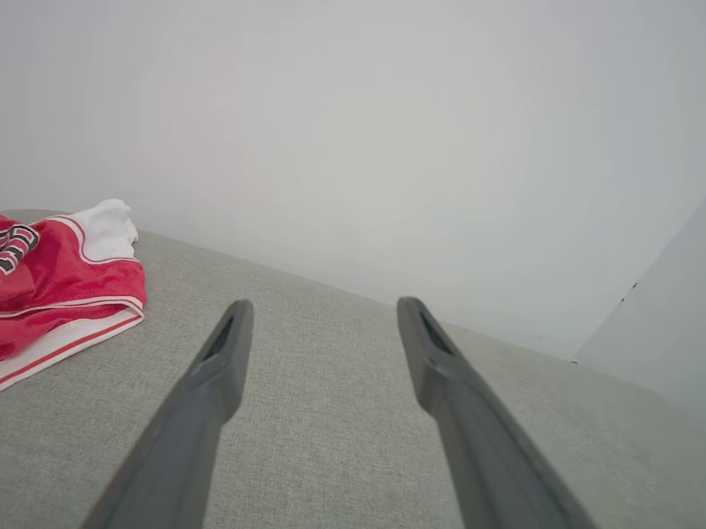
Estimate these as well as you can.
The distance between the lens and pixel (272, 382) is 0.281 metres.
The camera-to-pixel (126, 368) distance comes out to 0.243 metres.
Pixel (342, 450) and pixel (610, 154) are 0.637 metres apart.
